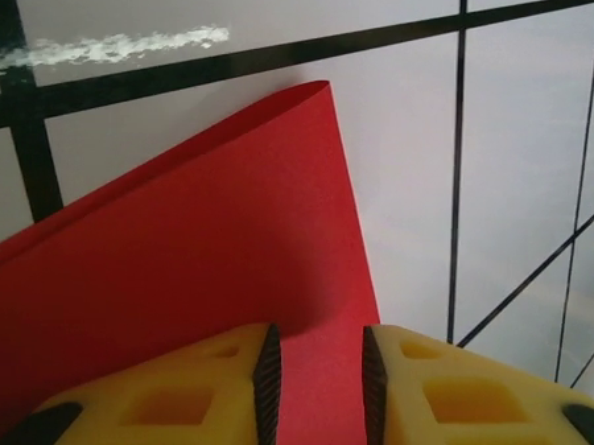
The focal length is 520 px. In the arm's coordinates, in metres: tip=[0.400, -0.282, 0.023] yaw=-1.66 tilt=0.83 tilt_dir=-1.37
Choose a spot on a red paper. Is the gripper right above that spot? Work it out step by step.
Red paper: pixel (185, 260)
Where the gripper would land: (298, 334)
Gap right in the picture ≈ -0.022 m
Gap up in the picture ≈ 0.023 m
Picture right, in the arm's axes = (cos(yaw), sin(yaw)) = (cos(-1.66), sin(-1.66)) = (-0.089, -0.996)
Picture up, in the arm's axes = (-sin(yaw), cos(yaw)) = (0.996, -0.089)
Move = gap right × picture right + gap up × picture up = -0.022 × (-0.089, -0.996) + 0.023 × (0.996, -0.089) = (0.025, 0.020) m
New position = tip + move = (0.400, -0.282) + (0.025, 0.020) = (0.425, -0.262) m
Distance to move = √(0.025² + 0.020²) = 0.032 m
Lined up (within 0.02 m)? 0.032 ≥ 0.02, so no
